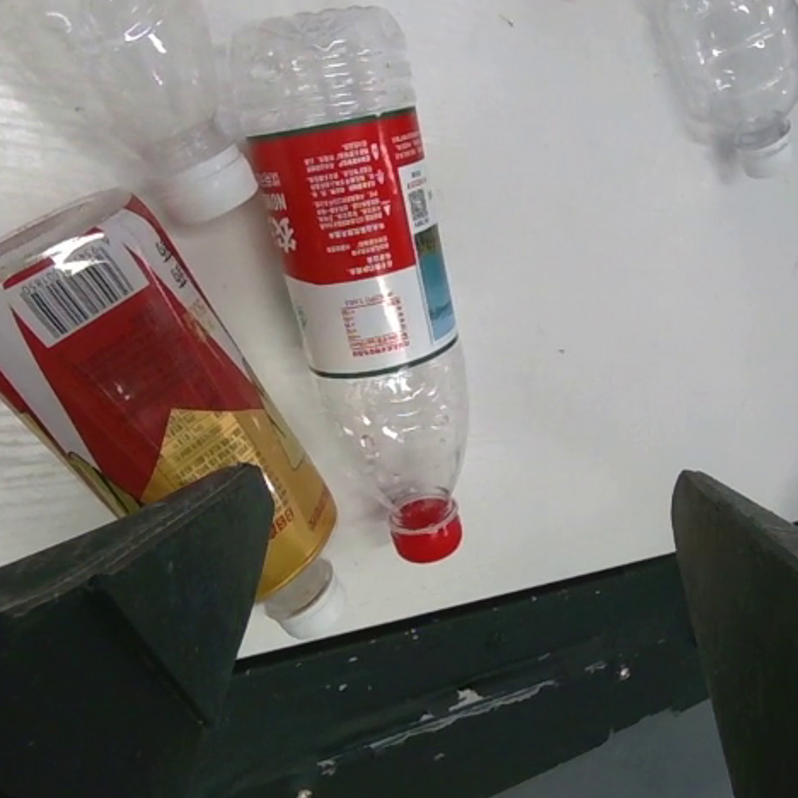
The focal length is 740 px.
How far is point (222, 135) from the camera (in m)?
0.25
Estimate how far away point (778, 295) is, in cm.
54.4
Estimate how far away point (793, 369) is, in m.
0.58
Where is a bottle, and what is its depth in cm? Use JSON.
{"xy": [323, 94], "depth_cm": 24.7}
